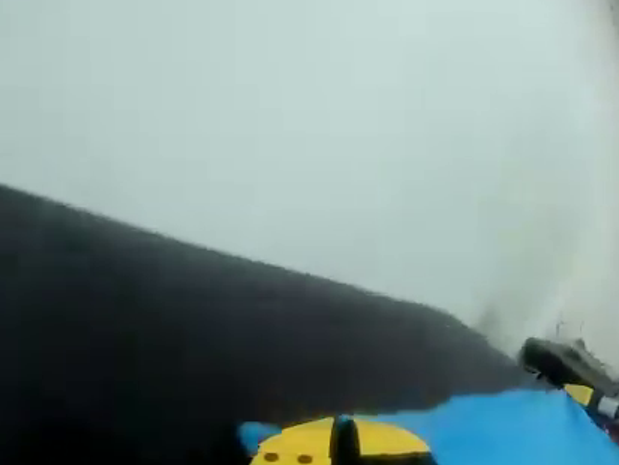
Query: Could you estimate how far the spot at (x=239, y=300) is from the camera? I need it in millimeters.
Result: It's 294 millimeters away.
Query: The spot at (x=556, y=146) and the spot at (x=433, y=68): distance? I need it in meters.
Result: Somewhere around 0.506 meters.
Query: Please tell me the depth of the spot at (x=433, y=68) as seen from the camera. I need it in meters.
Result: Depth: 0.454 meters.
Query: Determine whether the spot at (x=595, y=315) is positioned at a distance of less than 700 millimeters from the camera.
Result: no
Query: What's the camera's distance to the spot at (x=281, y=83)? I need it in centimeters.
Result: Close to 38.3 centimeters.
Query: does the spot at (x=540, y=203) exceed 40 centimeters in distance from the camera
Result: yes
